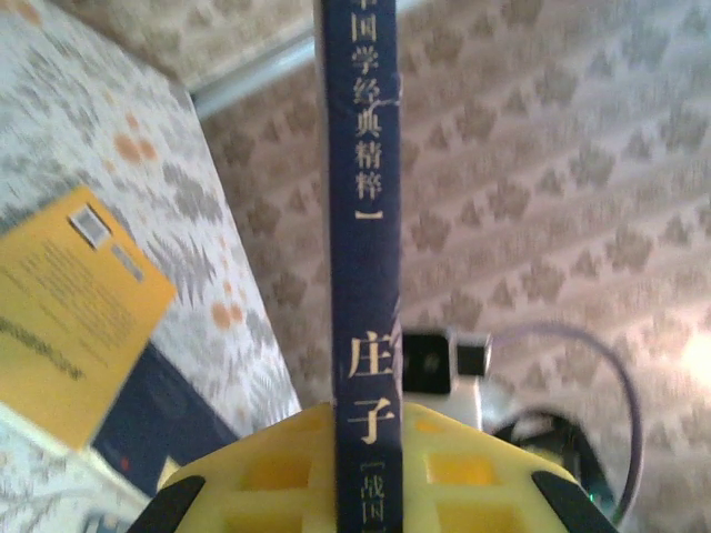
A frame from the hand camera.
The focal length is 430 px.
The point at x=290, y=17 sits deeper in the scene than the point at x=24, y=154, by 33.4 cm.
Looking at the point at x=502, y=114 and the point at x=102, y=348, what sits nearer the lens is the point at x=102, y=348.
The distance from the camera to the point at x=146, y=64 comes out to 64.5 cm.
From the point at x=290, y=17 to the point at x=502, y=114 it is 38.9 cm.
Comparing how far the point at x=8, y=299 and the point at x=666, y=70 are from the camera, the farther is the point at x=666, y=70.
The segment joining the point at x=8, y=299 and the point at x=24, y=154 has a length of 15.4 cm.
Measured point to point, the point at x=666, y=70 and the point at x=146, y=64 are 78.8 cm apart.
